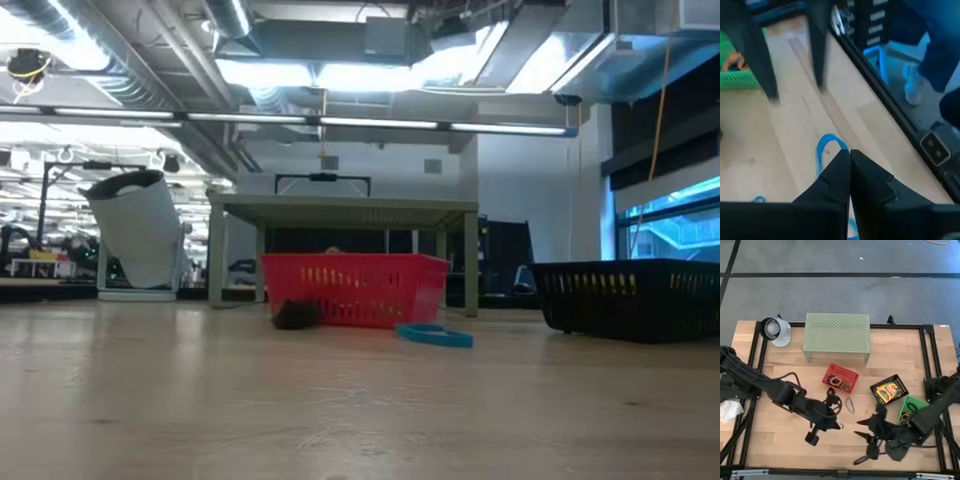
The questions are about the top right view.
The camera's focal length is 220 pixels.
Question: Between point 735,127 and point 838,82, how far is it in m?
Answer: 0.203m.

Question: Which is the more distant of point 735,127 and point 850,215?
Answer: Point 735,127.

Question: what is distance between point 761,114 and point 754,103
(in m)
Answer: 0.029m.

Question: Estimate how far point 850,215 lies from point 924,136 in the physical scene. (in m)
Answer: 0.154m.

